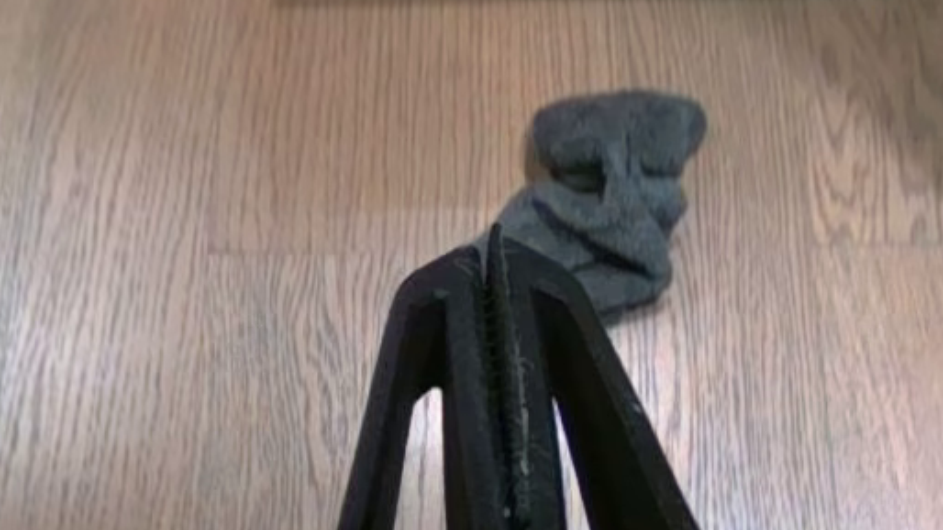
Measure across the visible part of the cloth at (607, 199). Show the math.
Physical size ≈ 10.4 cm
Edge pixels: (526, 180), (683, 217)
Apparent size = √((683 − 526)² + (217 − 180)²) = 161 px
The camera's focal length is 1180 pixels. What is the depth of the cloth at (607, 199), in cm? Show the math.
Depth = focal length × physical size / apparent size = 1180 × 10.4 / 161 = 76.2 cm
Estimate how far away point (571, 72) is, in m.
0.79
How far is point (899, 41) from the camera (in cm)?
78.5
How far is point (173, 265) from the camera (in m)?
0.76
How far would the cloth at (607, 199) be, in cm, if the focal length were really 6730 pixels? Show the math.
Depth = focal length × physical size / apparent size = 6730 × 10.4 / 161 = 434.7 cm
